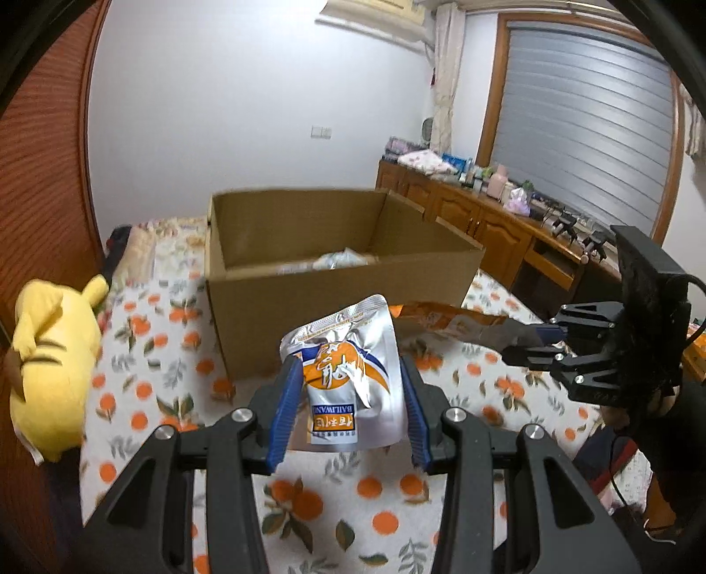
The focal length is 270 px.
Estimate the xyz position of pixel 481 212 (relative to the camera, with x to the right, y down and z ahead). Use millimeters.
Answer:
(773, -482, 1433)

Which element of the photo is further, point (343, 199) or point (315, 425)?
point (343, 199)

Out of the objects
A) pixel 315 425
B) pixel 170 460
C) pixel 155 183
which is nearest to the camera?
pixel 170 460

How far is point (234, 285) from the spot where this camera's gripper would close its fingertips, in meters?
0.108

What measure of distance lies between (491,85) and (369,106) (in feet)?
3.373

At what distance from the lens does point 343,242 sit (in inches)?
18.93

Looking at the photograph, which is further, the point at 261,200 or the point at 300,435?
the point at 261,200

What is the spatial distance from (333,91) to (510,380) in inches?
86.54

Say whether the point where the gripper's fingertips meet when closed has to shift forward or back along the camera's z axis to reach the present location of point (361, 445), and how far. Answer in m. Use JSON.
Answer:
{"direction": "back", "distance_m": 0.031}

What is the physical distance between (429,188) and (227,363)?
6.125 feet

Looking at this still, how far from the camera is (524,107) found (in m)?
1.291

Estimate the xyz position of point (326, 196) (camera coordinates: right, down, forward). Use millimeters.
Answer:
(-39, -157, 420)

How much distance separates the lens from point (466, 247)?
1.062 feet

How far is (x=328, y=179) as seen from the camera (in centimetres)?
213.8

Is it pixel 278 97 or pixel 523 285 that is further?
pixel 278 97

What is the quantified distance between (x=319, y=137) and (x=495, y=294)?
6.380ft

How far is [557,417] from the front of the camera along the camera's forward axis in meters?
0.248

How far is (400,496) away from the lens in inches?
6.93

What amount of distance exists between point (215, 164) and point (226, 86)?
1.949 ft

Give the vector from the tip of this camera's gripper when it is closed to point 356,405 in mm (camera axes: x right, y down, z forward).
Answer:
(2, 11, -26)

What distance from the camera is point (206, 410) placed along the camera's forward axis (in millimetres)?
212

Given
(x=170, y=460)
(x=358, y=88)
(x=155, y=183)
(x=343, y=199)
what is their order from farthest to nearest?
(x=358, y=88), (x=155, y=183), (x=343, y=199), (x=170, y=460)

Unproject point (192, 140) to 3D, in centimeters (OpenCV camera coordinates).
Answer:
(-111.6, -107.9, 144.4)

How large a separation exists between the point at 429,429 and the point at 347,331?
0.230 ft

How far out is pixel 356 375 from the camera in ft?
0.371

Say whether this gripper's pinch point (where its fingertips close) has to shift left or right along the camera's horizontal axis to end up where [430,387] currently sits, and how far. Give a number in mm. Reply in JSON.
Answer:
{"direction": "right", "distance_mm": 31}

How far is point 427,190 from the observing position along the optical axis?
70.83 inches
